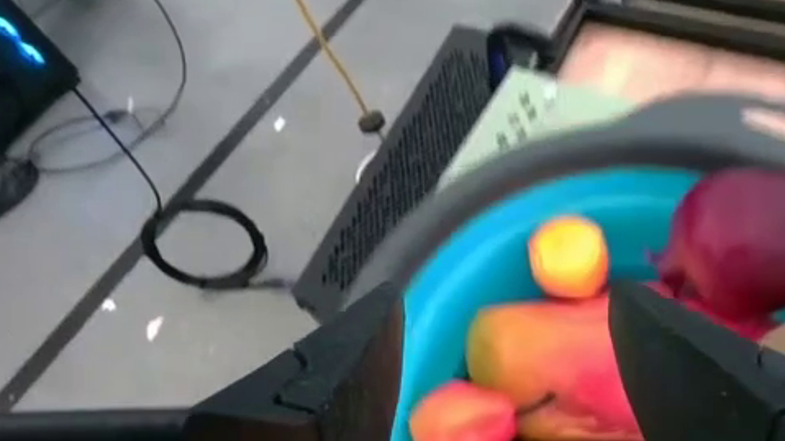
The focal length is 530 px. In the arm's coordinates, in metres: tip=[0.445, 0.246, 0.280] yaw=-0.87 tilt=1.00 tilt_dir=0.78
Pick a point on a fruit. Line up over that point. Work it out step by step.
Fruit: at (462, 418)
Spot straight below the gripper: (517, 408)
Error right in the image ≈ -0.017 m
Error up in the image ≈ -0.004 m
Image right, in the arm's axes = (cos(yaw), sin(yaw)) = (cos(-0.87), sin(-0.87)) = (0.645, -0.764)
Image up, in the arm's axes = (-sin(yaw), cos(yaw)) = (0.764, 0.645)
Move = error right × image right + error up × image up = -0.017 × (0.645, -0.764) + (-0.004) × (0.764, 0.645) = (-0.014, 0.010) m
Target = tip + move = (0.445, 0.246) + (-0.014, 0.010) = (0.431, 0.256) m
Length of the move = √((-0.014)² + 0.010²) = 0.017 m
Already lined up (within 0.02 m)? 0.017 < 0.02, so yes
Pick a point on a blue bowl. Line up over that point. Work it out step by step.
Blue bowl: at (471, 272)
Spot straight below the gripper: (517, 408)
Error right in the image ≈ -0.014 m
Error up in the image ≈ 0.050 m
Image right, in the arm's axes = (cos(yaw), sin(yaw)) = (cos(-0.87), sin(-0.87)) = (0.645, -0.764)
Image up, in the arm's axes = (-sin(yaw), cos(yaw)) = (0.764, 0.645)
Move = error right × image right + error up × image up = -0.014 × (0.645, -0.764) + 0.050 × (0.764, 0.645) = (0.029, 0.043) m
Target = tip + move = (0.445, 0.246) + (0.029, 0.043) = (0.474, 0.289) m
Length of the move = √(0.029² + 0.043²) = 0.052 m
Already lined up (within 0.02 m)? 0.052 ≥ 0.02, so no
